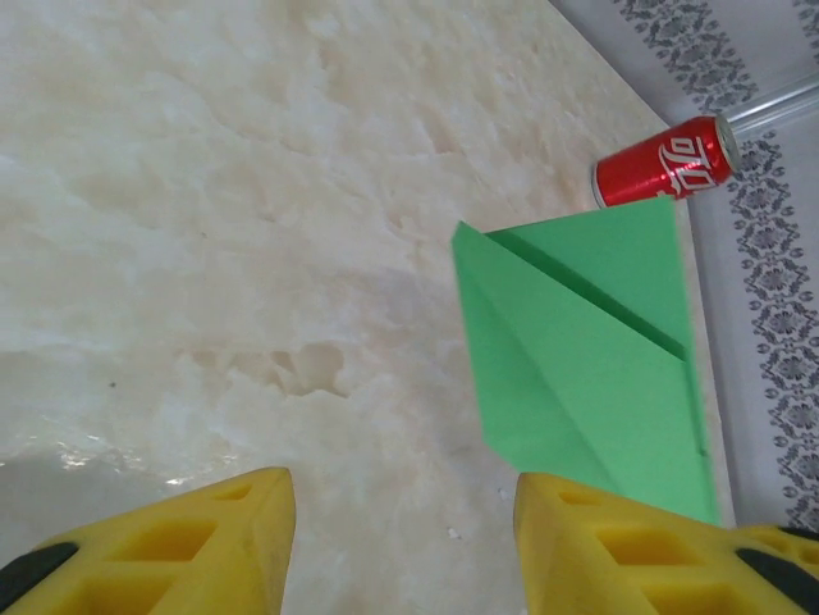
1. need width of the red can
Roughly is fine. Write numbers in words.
Sixty-one millimetres.
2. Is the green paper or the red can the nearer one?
The green paper.
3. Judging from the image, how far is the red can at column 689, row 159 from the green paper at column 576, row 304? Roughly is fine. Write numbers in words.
Three hundred twenty-four millimetres.
